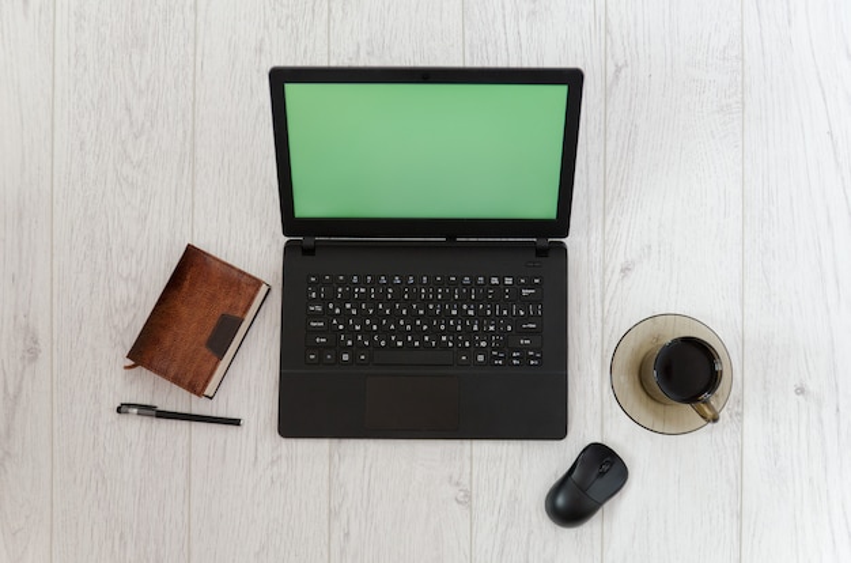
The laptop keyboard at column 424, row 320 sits 1382 mm from the camera.
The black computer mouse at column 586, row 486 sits 1359 mm from the camera.
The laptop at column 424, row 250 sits 1390 mm from the camera.
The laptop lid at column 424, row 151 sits 1335 mm from the camera.
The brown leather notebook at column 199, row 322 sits 1400 mm from the camera.
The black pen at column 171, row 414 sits 1400 mm from the camera.
